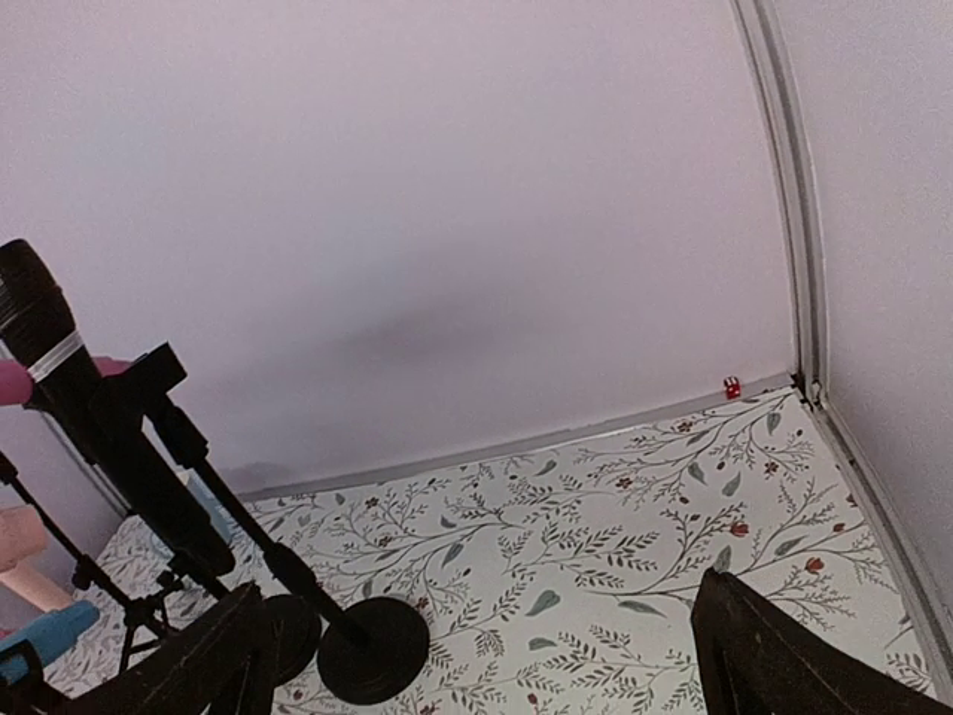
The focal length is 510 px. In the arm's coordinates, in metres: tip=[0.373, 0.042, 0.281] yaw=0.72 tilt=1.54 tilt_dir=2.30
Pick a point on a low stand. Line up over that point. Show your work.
Low stand: at (375, 644)
Spot straight below the gripper: below the image
Offset right in the image ≈ -0.195 m
Offset up in the image ≈ 0.169 m
Image right, in the arm's axes = (cos(yaw), sin(yaw)) = (cos(0.72), sin(0.72)) = (0.752, 0.659)
Image up, in the arm's axes = (-sin(yaw), cos(yaw)) = (-0.659, 0.752)
Move = offset right × image right + offset up × image up = -0.195 × (0.752, 0.659) + 0.169 × (-0.659, 0.752) = (-0.258, -0.001) m
New position = tip + move = (0.373, 0.042) + (-0.258, -0.001) = (0.115, 0.041) m
Distance to move = √((-0.258)² + (-0.001)²) = 0.258 m
Already lined up (within 0.02 m)? 0.258 ≥ 0.02, so no
